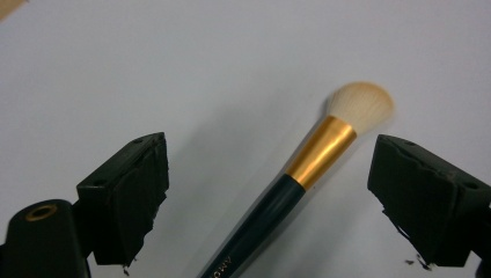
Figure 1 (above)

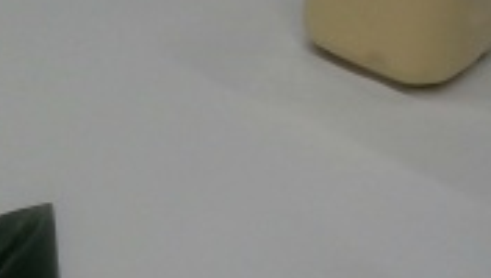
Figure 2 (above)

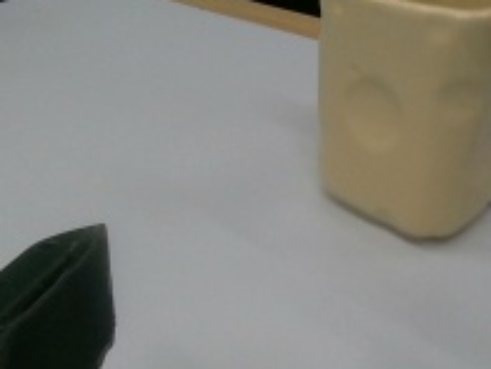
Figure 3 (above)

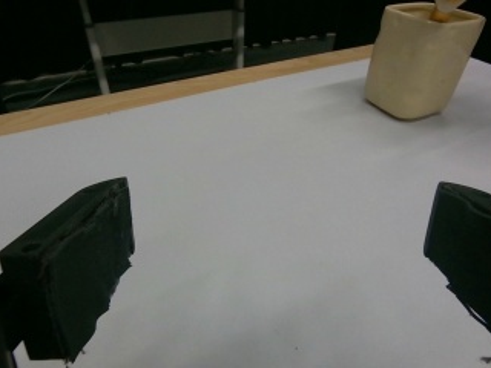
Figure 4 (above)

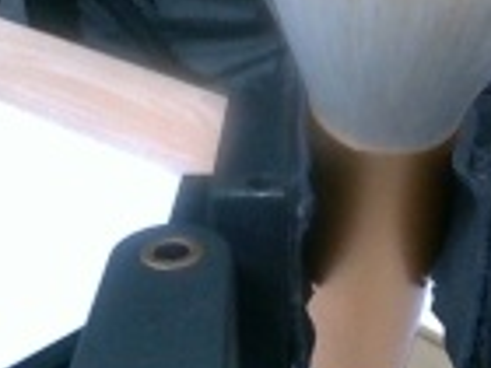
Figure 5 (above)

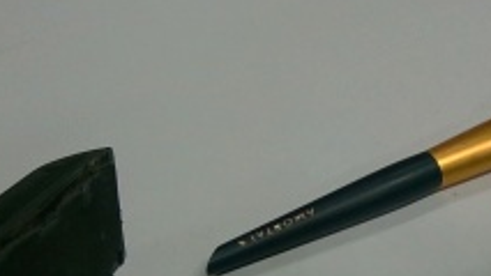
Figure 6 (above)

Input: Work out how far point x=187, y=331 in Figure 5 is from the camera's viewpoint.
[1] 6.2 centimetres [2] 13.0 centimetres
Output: [1] 6.2 centimetres
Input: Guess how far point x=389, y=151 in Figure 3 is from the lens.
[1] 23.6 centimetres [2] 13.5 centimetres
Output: [1] 23.6 centimetres
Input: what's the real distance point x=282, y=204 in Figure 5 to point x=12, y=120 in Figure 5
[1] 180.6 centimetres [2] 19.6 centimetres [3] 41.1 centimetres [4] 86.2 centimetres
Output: [3] 41.1 centimetres
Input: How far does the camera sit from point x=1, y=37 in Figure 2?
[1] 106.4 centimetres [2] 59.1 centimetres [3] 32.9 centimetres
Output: [3] 32.9 centimetres
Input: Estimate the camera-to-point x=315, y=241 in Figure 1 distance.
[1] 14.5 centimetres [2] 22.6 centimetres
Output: [1] 14.5 centimetres
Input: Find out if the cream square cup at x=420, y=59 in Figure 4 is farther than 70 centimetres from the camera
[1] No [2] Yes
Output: [1] No
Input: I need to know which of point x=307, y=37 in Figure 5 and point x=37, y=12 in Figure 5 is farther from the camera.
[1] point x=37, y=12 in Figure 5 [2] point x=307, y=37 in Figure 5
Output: [1] point x=37, y=12 in Figure 5
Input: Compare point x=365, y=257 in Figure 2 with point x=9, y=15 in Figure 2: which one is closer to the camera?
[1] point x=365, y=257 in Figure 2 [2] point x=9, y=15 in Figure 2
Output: [1] point x=365, y=257 in Figure 2
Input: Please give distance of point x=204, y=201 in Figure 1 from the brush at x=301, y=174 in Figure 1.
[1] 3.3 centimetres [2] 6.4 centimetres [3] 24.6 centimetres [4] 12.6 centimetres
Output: [2] 6.4 centimetres
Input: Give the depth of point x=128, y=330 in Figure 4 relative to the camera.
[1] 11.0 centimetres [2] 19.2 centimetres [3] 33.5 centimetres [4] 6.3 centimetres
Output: [2] 19.2 centimetres
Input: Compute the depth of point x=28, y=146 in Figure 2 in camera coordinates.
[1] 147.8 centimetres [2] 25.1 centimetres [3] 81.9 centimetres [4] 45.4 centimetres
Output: [2] 25.1 centimetres
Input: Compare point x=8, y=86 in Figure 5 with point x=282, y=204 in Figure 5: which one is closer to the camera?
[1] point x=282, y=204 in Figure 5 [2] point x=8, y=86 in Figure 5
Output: [1] point x=282, y=204 in Figure 5
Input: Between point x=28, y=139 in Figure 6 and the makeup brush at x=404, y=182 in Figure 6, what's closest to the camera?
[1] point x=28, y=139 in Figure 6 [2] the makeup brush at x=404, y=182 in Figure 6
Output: [2] the makeup brush at x=404, y=182 in Figure 6
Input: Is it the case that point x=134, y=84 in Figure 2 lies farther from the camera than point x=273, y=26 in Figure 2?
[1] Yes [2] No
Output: [2] No
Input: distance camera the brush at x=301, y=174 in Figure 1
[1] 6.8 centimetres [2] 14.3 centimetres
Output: [2] 14.3 centimetres
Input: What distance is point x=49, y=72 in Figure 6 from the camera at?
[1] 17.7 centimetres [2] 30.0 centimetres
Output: [2] 30.0 centimetres
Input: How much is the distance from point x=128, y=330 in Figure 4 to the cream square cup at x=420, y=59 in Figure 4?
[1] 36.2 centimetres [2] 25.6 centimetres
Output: [1] 36.2 centimetres
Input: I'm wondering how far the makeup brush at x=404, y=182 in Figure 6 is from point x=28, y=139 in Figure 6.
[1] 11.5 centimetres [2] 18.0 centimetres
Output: [2] 18.0 centimetres
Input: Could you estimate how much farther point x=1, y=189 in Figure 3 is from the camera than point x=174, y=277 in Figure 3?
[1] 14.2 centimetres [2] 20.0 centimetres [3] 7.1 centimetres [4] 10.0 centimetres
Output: [3] 7.1 centimetres
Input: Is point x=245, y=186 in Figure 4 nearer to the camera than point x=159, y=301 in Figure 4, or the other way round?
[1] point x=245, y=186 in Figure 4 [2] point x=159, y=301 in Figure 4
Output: [2] point x=159, y=301 in Figure 4
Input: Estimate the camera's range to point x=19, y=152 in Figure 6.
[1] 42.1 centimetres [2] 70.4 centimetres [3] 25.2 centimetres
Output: [3] 25.2 centimetres
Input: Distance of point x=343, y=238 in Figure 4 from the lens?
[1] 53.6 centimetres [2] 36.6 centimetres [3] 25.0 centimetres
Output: [3] 25.0 centimetres
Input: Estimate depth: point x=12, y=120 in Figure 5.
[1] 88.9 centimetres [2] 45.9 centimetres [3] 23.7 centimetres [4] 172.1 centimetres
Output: [2] 45.9 centimetres
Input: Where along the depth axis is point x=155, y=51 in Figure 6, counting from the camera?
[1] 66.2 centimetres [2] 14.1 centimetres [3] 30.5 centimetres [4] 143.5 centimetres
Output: [3] 30.5 centimetres
